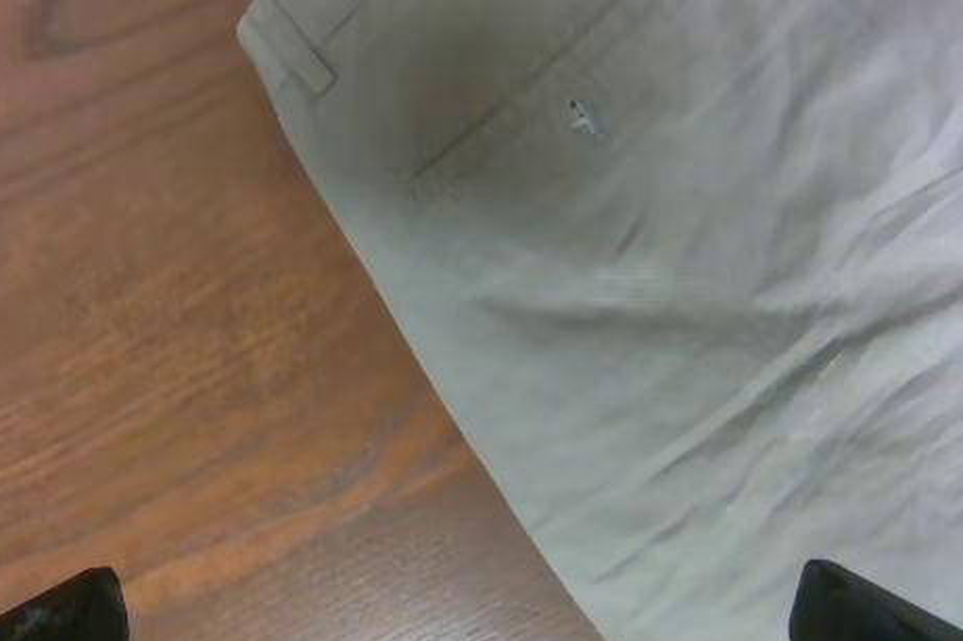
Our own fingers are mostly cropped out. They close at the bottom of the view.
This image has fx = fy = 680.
TCP delta to the grey garment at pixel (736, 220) (m): right: 0.10 / up: 0.02 / forward: 0.18
